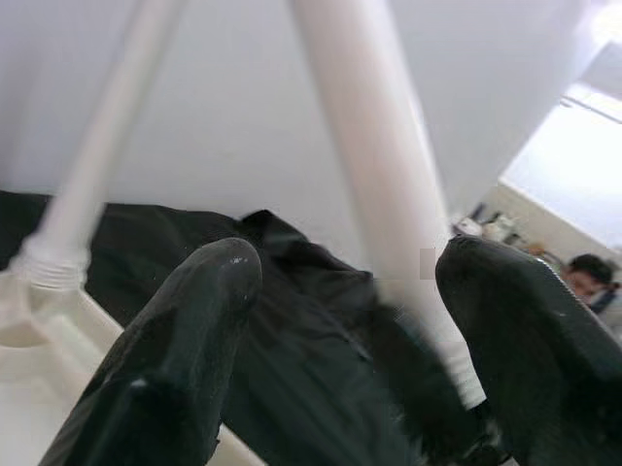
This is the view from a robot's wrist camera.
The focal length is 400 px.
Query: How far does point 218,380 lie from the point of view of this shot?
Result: 7.0 cm
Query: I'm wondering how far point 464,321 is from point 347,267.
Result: 76.6 cm
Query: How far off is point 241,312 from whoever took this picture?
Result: 8.4 cm
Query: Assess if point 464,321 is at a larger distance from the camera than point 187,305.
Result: yes
